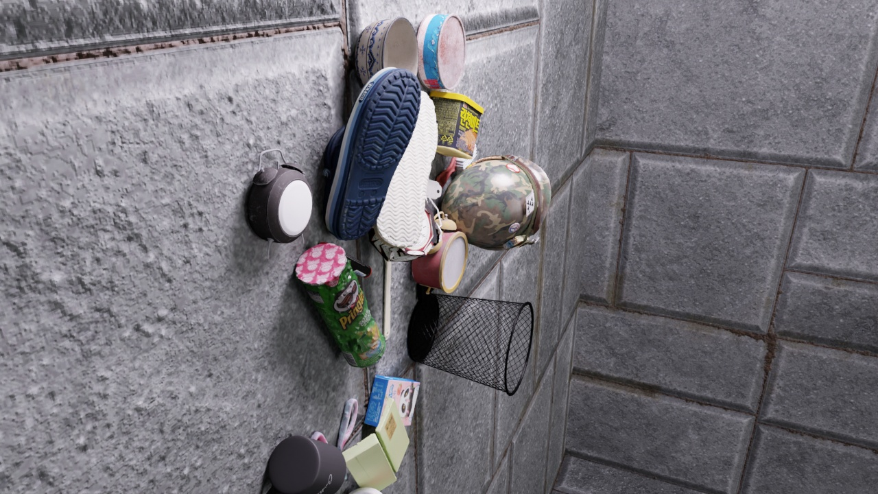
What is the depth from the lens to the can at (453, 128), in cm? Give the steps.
Edges: (457, 93), (457, 157)
True span across the view ~ 12.1 cm
Span in the image = 157 - 93 = 64 px
Focal length ~ 630 px
Distance from the camera = focal length * true span / span in the image = 630 * 12.1 / 64 = 119.1 cm
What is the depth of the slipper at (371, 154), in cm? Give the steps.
Edges: (405, 69), (335, 237)
True span across the view ~ 25.2 cm
Span in the image = sqrt((405 - 335)**2 + (237 - 69)**2) = 182 px
Distance from the camera = focal length * true span / span in the image = 630 * 25.2 / 182 = 87.2 cm
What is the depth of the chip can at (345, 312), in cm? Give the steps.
Edges: (312, 246), (379, 359)
True span across the view ~ 19.1 cm
Span in the image = sqrt((379 - 312)**2 + (359 - 246)**2) = 131 px
Distance from the camera = focal length * true span / span in the image = 630 * 19.1 / 131 = 91.9 cm
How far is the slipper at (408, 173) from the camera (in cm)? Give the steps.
Edges: (432, 100), (391, 246)
True span across the view ~ 23.7 cm
Span in the image = sqrt((432 - 391)**2 + (246 - 100)**2) = 152 px
Distance from the camera = focal length * true span / span in the image = 630 * 23.7 / 152 = 98.2 cm
